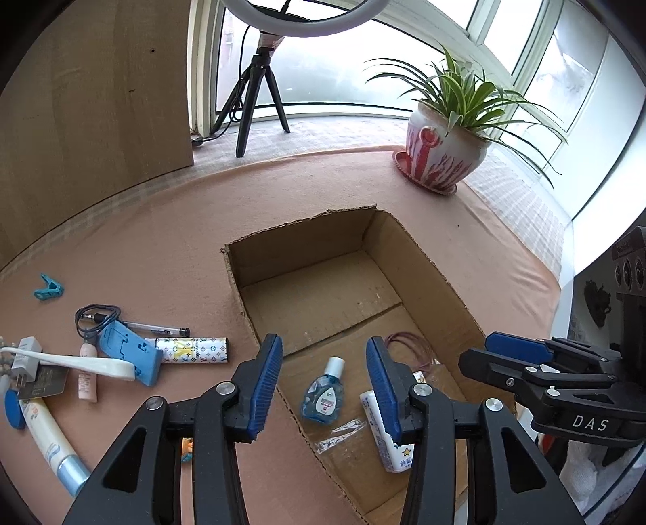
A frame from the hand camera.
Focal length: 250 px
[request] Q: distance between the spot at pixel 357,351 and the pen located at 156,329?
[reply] 18.8 cm.
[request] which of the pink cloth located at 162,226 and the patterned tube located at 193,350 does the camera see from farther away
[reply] The pink cloth.
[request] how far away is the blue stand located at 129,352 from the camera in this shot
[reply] 16.1 cm.
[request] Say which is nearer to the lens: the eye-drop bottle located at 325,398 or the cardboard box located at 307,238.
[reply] The eye-drop bottle.
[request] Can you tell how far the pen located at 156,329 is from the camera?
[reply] 18.5 cm.
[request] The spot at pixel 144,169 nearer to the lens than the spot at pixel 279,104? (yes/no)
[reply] Yes.
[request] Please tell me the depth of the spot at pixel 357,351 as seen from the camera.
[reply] 22.2 cm.
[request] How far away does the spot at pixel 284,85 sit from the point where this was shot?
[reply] 44.7 cm.
